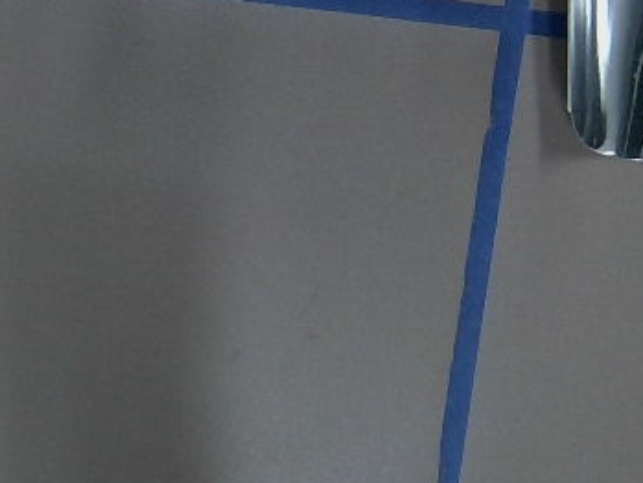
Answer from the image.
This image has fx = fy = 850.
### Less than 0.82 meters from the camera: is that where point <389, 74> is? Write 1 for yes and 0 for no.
1

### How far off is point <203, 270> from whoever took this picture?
0.353 meters

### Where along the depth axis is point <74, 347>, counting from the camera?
0.352 meters

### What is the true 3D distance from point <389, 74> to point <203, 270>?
0.111 meters

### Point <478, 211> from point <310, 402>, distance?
0.105 meters

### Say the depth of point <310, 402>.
0.360 meters

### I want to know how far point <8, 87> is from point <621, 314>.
0.270 meters

